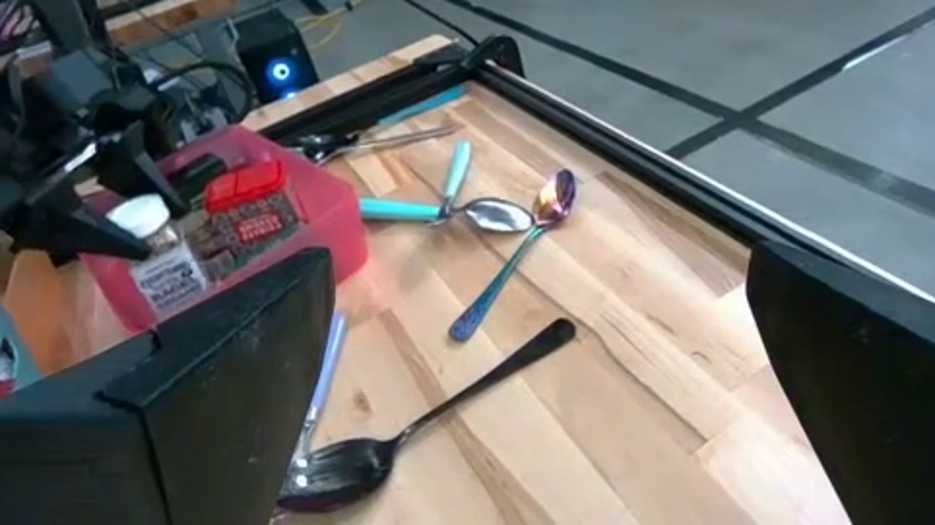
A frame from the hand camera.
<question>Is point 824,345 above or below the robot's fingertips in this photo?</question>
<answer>below</answer>
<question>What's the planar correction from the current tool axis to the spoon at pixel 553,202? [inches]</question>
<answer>right 1.4 inches; down 5.8 inches</answer>
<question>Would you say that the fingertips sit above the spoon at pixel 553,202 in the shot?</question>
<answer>no</answer>
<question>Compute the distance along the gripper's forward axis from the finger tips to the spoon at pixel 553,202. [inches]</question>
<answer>14.8 inches</answer>
